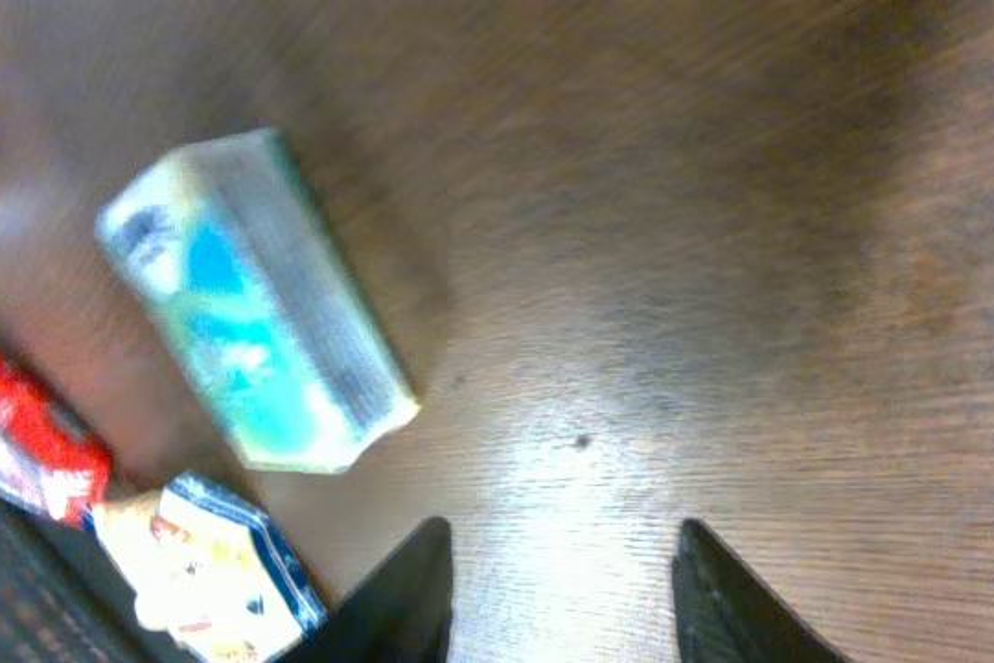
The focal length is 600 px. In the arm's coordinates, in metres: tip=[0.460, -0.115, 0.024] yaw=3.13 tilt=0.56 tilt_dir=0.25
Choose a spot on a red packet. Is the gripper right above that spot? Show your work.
Red packet: at (43, 463)
Going straight down, the gripper lands at: (645, 429)
Offset right in the picture ~ -0.380 m
Offset up in the picture ~ -0.188 m
Picture right, in the arm's axes = (cos(yaw), sin(yaw)) = (cos(3.13), sin(3.13)) = (-1.000, 0.012)
Picture up, in the arm's axes = (-sin(yaw), cos(yaw)) = (-0.012, -1.000)
Move = offset right * picture right + offset up * picture up = -0.380 * (-1.000, 0.012) + (-0.188) * (-0.012, -1.000) = (0.382, 0.183) m
Target = tip + move = (0.460, -0.115) + (0.382, 0.183) = (0.842, 0.068) m
Distance to move = sqrt(0.382**2 + 0.183**2) = 0.424 m
Lined up (within 0.02 m)? 0.424 >= 0.02, so no
